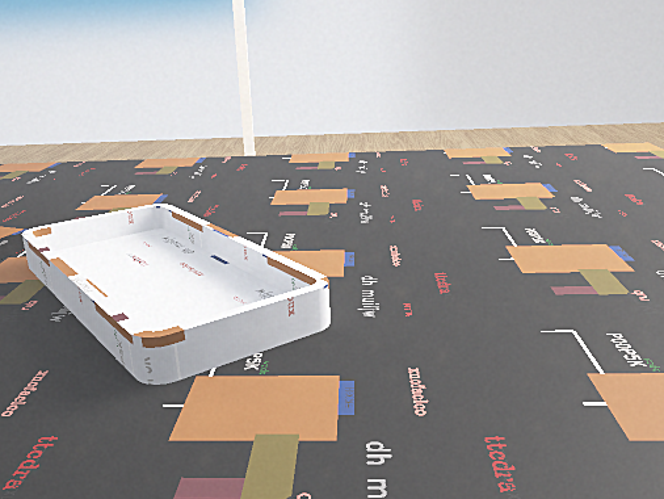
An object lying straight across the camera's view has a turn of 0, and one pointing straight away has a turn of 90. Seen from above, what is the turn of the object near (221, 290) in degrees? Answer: 53
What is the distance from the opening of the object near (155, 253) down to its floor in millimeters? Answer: 24
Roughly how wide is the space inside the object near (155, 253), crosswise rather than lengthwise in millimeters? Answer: 130
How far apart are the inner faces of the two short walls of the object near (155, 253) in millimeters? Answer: 284
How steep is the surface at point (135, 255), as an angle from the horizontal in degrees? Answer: 0
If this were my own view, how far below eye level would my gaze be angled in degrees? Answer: 19
